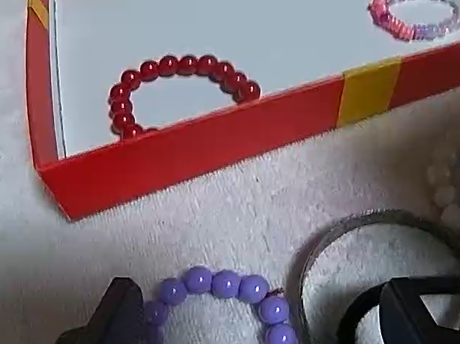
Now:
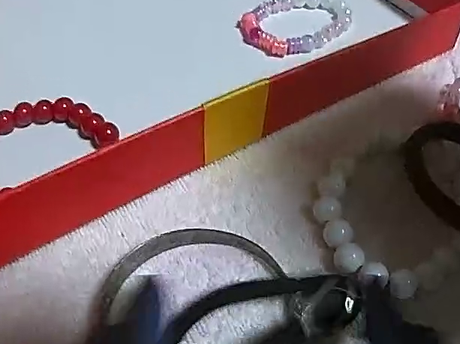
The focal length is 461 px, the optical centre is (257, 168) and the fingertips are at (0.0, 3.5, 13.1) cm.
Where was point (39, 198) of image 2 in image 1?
[181, 141]
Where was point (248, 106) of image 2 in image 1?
[380, 80]
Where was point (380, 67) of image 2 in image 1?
out of view
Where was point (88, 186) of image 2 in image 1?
[228, 135]
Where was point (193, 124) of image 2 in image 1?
[330, 90]
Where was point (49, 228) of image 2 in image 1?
[189, 167]
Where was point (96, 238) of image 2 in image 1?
[232, 180]
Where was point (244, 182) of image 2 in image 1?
[368, 146]
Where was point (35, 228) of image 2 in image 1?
[175, 166]
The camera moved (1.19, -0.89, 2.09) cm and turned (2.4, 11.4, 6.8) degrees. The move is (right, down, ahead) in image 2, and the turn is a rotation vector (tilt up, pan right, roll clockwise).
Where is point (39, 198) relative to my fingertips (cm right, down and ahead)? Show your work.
In image 1: (181, 141)
Lens distortion: too large to triangulate
Depth by eye ≈ 13.0 cm
Right of the camera ≈ -6.7 cm
Down from the camera ≈ 0.9 cm
From the fingertips = (right, down, depth) − fingertips = (-6.7, 0.9, 13.0) − (0.0, 3.5, 13.1) = (-6.7, -2.6, -0.1) cm
Between the fingers? no
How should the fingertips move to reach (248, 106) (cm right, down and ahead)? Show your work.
In image 1: (380, 80)
Lens distortion: too large to triangulate
Depth by eye ≈ 15.7 cm
Right of the camera = (x − centre x) × depth ÷ focal length = (248 − 257) × 15.7 ÷ 461 = -0.3 cm
Down from the camera = (y − centre y) × depth ÷ focal length = (106 − 168) × 15.7 ÷ 461 = -2.1 cm
From the fingertips = (right, down, depth) − fingertips = (-0.3, -2.1, 15.7) − (0.0, 3.5, 13.1) = (-0.3, -5.6, 2.6) cm
Between the fingers? no
